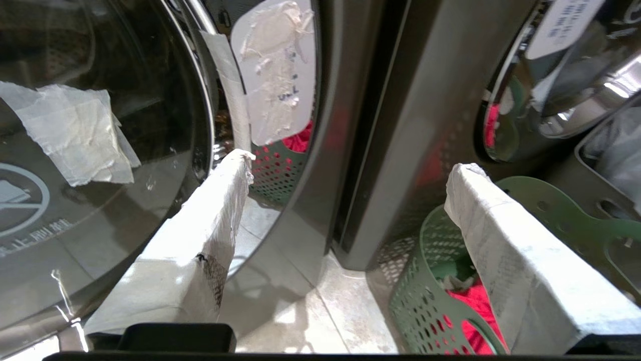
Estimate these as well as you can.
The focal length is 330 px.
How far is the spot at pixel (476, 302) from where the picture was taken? Approximately 20 in
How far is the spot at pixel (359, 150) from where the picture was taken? Approximately 15 in
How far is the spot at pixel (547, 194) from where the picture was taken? Approximately 19 in
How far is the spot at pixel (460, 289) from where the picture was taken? Approximately 22 in
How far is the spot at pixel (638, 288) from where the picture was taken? Approximately 17 in
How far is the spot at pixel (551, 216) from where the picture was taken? Approximately 20 in
